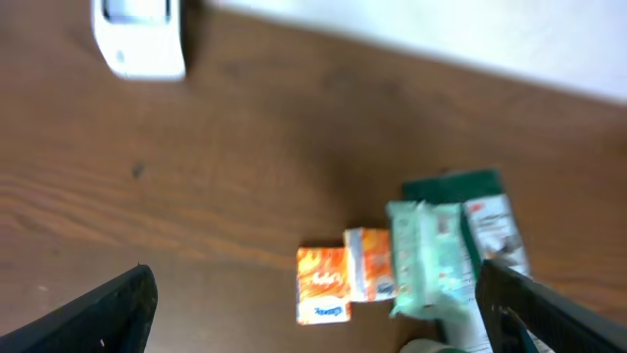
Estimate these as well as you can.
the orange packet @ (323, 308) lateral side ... right
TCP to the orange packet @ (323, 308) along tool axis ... 16.4 cm
